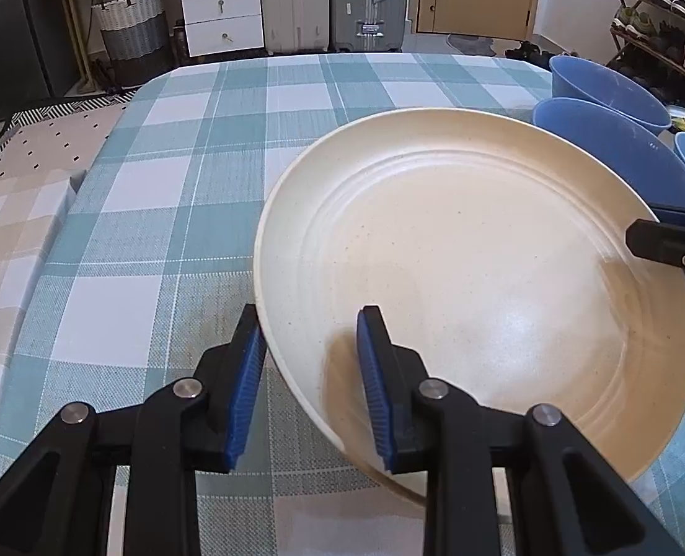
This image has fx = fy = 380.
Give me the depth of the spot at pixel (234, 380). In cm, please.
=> ~8.6 cm
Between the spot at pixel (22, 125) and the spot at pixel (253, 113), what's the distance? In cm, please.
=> ~223.5 cm
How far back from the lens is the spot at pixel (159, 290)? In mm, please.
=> ~316 mm
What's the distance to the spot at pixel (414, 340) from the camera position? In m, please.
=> ~0.167 m
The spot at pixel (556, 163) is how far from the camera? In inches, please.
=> ~8.1 in
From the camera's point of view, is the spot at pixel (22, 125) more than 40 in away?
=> Yes
